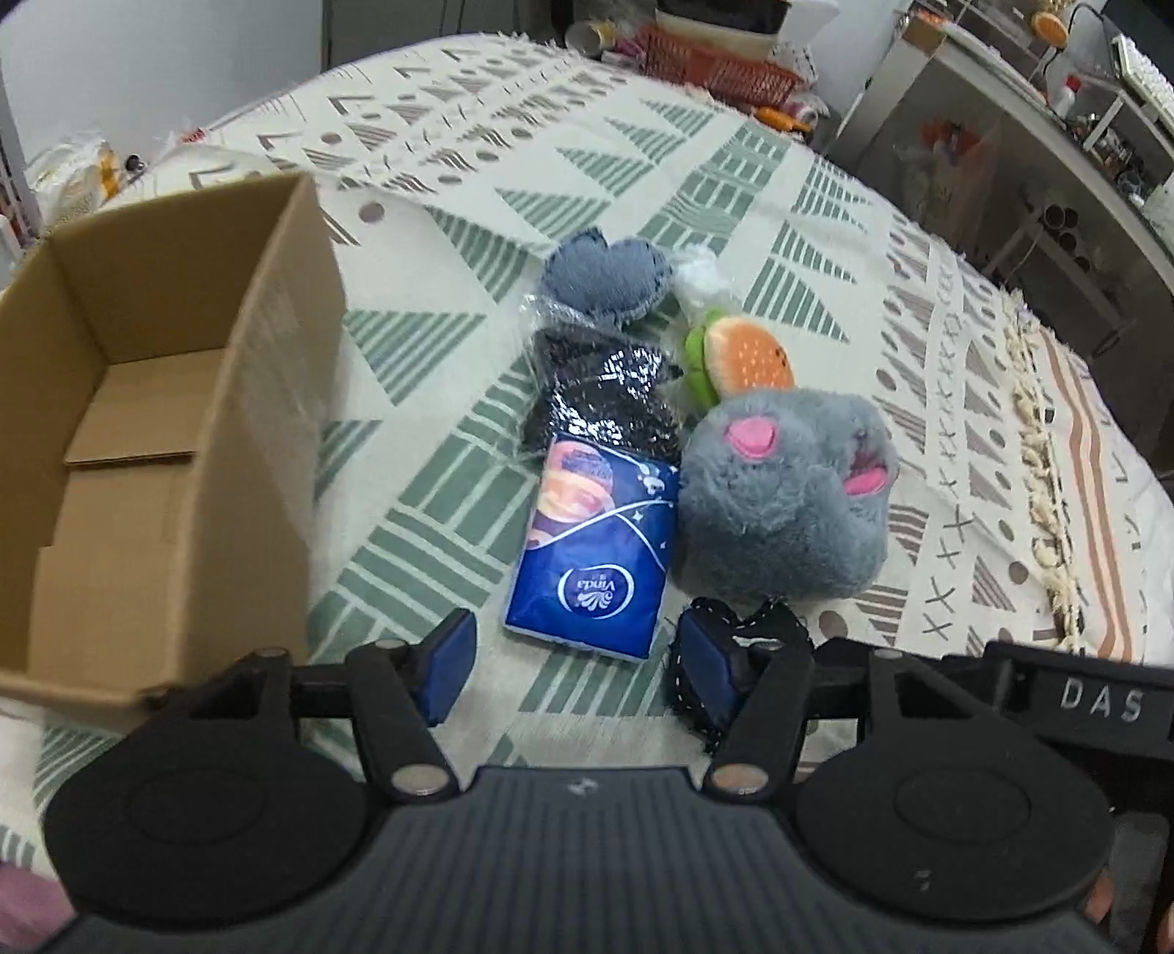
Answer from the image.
Measured against the fluffy light-blue plush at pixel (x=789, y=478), the cardboard box at pixel (x=169, y=336) falls to the left in the image.
To reach the blue tissue pack, the fluffy light-blue plush would have to move horizontally in the image, toward the left.
Along the camera's depth axis, the blue tissue pack relative to the orange basket at pixel (x=731, y=78) is closer.
The horizontal direction the cardboard box at pixel (x=169, y=336) must move in the image to reach the orange basket at pixel (x=731, y=78) is right.
toward the fluffy light-blue plush, the camera-relative depth direction for the orange basket at pixel (x=731, y=78): closer
Distance to the camera of the orange basket at pixel (x=731, y=78), compared with the cardboard box at pixel (x=169, y=336): farther.
